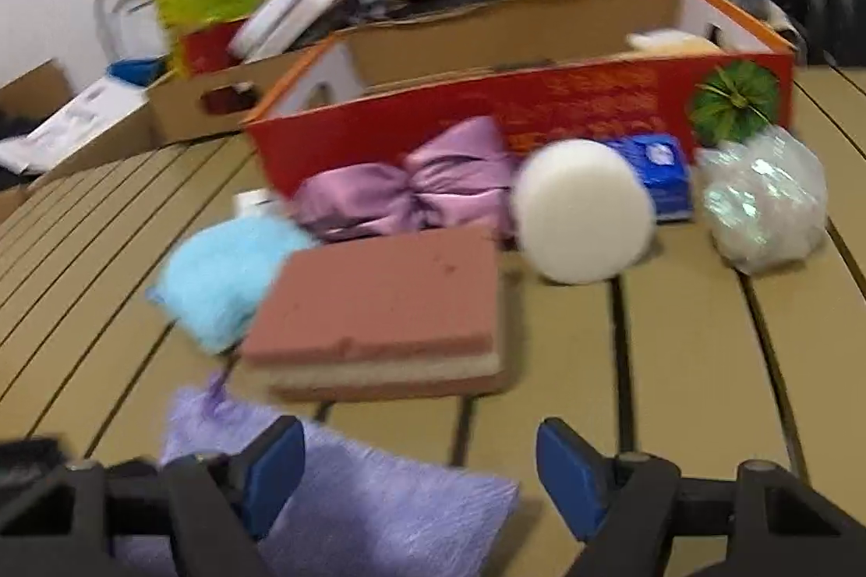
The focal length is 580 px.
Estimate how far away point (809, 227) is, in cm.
21.0
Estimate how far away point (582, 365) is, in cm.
22.2
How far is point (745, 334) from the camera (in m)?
0.207
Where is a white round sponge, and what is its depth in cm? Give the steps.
Position in the image: (581, 206)
Opposite edges: (539, 151), (618, 272)
Size in pixels = √((618 − 539)² + (272 − 151)²) = 145 px
True size ≈ 6.5 cm
Distance from the camera = focal length × true size / size in pixels = 580 × 6.5 / 145 = 26.0 cm
